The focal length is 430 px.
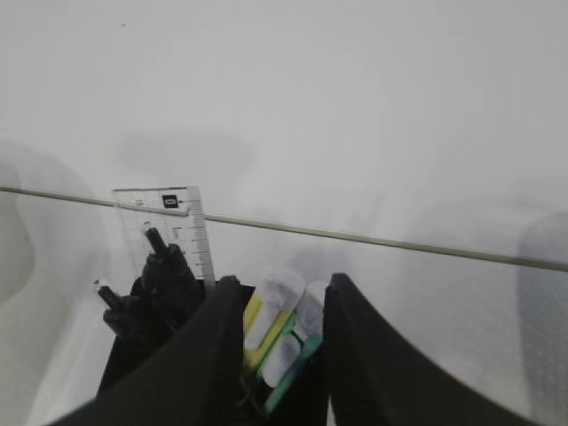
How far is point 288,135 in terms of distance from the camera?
1.055 feet

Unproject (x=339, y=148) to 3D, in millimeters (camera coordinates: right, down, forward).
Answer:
(39, -35, 315)

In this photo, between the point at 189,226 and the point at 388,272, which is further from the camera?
the point at 388,272

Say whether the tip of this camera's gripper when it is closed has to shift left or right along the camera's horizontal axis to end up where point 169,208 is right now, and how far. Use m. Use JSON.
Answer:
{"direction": "left", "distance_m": 0.038}

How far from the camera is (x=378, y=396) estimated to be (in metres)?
0.066

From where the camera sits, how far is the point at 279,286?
14.7cm

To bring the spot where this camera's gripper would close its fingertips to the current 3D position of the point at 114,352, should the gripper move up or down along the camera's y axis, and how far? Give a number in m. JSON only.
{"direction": "down", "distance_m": 0.028}

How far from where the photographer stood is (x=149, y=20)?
383mm

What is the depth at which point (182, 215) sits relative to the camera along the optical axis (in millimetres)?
145

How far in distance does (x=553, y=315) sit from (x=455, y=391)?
9.10 inches

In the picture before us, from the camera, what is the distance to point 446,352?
24.5 centimetres

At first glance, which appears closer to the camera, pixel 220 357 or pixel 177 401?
pixel 177 401

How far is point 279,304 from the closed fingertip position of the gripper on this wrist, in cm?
3.2

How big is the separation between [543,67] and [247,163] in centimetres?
25.3

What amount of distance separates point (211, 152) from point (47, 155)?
4.57 inches

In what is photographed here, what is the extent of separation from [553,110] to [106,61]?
35.2 cm

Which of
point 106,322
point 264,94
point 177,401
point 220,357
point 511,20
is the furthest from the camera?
point 511,20

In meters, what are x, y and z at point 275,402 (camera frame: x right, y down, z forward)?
(-0.004, 0.081, 0.173)

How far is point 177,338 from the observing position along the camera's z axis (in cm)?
8.6

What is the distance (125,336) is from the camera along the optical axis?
0.147 metres

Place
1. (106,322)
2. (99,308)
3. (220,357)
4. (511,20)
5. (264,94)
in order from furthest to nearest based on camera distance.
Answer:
1. (511,20)
2. (264,94)
3. (99,308)
4. (106,322)
5. (220,357)

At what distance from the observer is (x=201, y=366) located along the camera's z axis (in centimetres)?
7.6

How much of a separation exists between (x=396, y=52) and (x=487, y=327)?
0.740ft

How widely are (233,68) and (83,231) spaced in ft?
0.558

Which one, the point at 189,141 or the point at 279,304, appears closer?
the point at 279,304

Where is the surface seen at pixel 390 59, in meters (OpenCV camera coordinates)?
(0.086, -0.113, 0.360)

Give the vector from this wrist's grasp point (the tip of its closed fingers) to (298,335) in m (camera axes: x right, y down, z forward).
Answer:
(0.006, 0.024, 0.035)
